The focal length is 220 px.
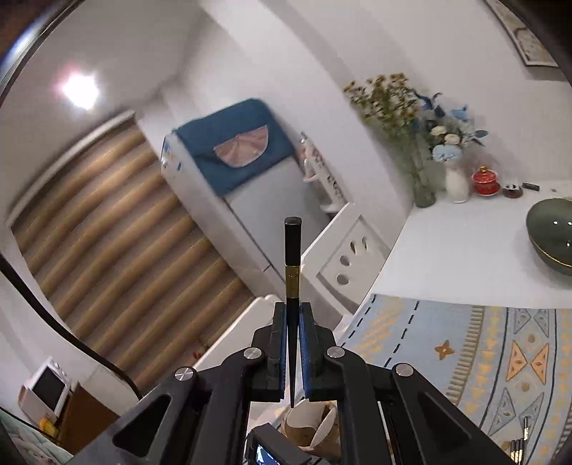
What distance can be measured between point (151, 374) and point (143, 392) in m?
0.193

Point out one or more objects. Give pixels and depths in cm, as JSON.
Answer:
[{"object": "wooden cup", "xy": [311, 424], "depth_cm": 25.6}]

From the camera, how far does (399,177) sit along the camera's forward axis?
2.418ft

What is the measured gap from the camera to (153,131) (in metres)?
1.268

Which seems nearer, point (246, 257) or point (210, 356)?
point (210, 356)

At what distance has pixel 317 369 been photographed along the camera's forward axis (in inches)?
2.88

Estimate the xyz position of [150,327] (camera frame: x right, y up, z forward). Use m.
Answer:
(-0.944, -0.510, 1.252)

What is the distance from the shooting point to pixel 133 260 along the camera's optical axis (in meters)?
1.217

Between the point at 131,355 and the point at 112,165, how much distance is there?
1.353 meters

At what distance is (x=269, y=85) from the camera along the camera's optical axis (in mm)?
905

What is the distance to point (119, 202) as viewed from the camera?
1.162 metres

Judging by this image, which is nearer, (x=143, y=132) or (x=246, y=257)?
(x=246, y=257)

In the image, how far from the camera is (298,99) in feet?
2.302

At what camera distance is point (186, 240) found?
143.8cm

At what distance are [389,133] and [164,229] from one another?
1.427 meters

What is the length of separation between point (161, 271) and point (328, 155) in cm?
125.1

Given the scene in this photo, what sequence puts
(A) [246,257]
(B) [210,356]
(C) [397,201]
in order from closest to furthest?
1. (B) [210,356]
2. (C) [397,201]
3. (A) [246,257]

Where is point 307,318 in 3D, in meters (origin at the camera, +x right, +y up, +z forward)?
(0.010, -0.032, 0.107)
